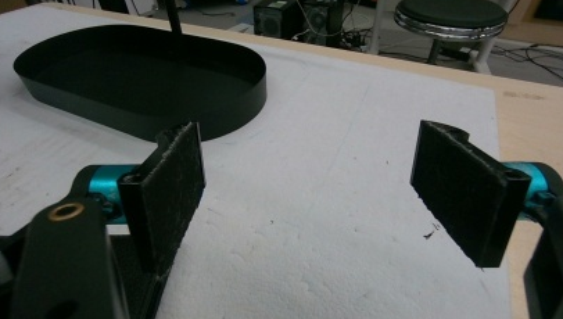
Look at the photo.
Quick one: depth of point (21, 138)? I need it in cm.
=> Somewhere near 27.7 centimetres.
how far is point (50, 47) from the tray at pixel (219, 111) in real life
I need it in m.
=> Around 0.279 metres, point to point.
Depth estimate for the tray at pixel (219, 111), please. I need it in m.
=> 0.255 metres from the camera.
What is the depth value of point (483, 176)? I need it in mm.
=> Maybe 75 millimetres.
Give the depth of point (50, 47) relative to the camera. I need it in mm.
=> Point (50, 47) sits about 371 millimetres away.
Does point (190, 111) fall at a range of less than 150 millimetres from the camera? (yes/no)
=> no
